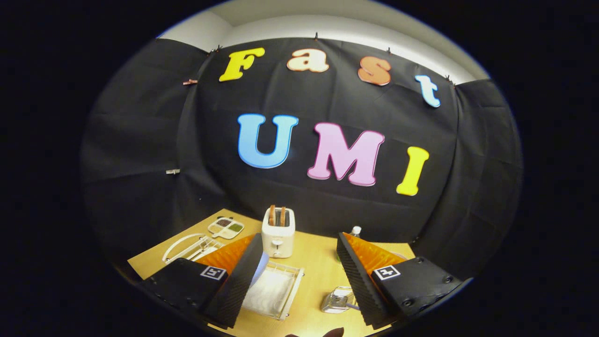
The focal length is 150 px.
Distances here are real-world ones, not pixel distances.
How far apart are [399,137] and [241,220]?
3.193 feet

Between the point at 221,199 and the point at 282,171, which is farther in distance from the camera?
the point at 221,199

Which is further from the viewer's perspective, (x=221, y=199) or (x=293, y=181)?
(x=221, y=199)

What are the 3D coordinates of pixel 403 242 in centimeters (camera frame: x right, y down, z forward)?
(66.6, 52.0, 77.2)

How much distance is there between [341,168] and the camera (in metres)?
0.739

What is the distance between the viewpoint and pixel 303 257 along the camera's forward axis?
0.530m

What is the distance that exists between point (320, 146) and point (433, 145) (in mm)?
687

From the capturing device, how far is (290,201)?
797 millimetres

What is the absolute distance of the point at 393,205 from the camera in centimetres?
73.6

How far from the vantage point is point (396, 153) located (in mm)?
691

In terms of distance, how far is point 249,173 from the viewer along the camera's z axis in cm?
80.4

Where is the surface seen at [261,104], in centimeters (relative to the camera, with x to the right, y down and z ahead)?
(-23.1, -43.8, 73.6)

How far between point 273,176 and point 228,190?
1.063ft

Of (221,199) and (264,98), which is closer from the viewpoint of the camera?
(264,98)

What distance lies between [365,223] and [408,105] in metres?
0.810

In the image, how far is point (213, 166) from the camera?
835 millimetres

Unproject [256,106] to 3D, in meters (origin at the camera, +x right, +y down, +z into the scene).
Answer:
(-0.262, -0.431, 0.741)

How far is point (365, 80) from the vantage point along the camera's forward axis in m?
0.639

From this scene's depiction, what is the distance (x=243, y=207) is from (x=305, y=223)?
1.285ft

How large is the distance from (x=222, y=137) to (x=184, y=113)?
0.410 m

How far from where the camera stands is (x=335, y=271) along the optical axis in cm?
45.6
